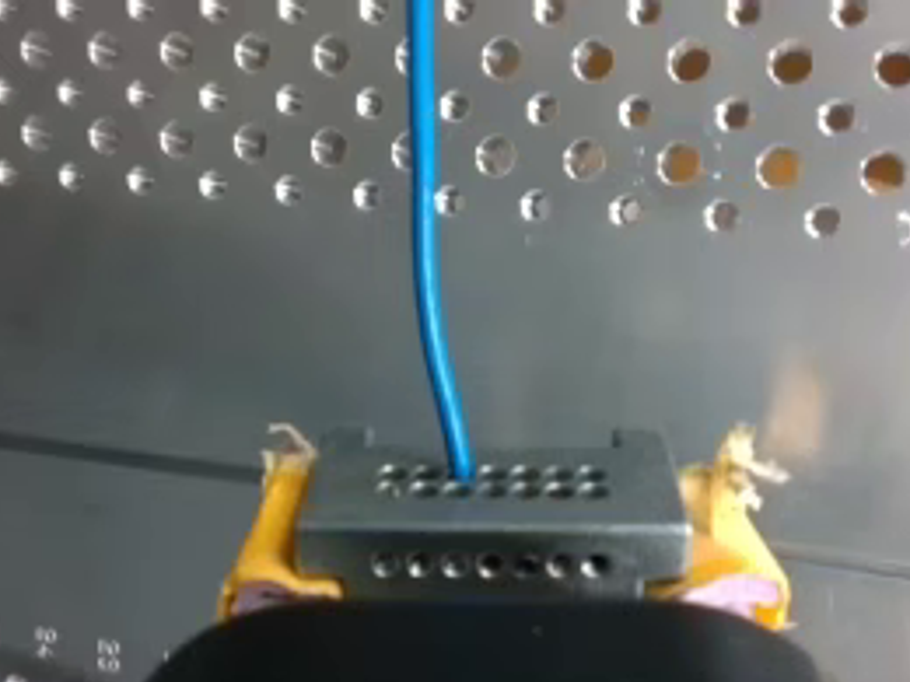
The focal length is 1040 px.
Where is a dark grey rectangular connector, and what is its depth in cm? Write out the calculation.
Position in the image: (565, 522)
Edge pixels: (302, 514), (680, 514)
Apparent span = 680 − 302 = 378 px
Actual span ≈ 4.5 cm
Depth = focal length × actual span ÷ apparent span = 1040 × 4.5 ÷ 378 = 12.4 cm
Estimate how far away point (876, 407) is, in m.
0.218
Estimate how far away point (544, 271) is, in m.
0.236
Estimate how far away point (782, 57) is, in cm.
21.4
